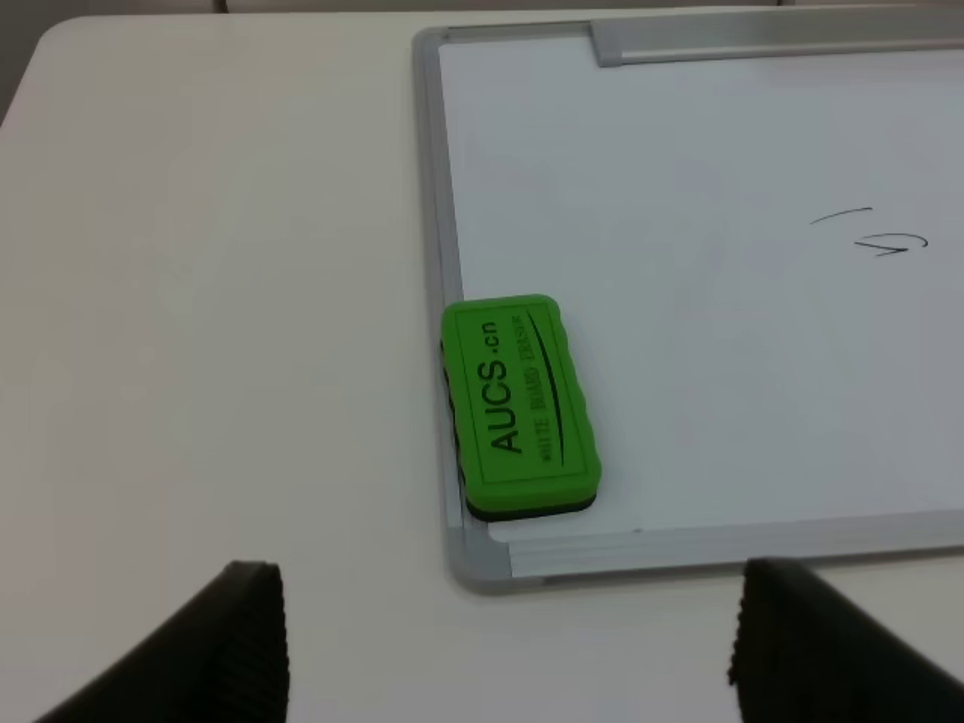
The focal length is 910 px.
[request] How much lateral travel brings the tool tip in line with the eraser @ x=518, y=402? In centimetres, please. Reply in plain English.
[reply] Measured sideways from the fingers, the position of the eraser @ x=518, y=402 is 1.0 centimetres to the right.
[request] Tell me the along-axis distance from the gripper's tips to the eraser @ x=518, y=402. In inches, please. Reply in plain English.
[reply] In the gripper's forward direction, the gap from the tips to the eraser @ x=518, y=402 measures 10.1 inches.
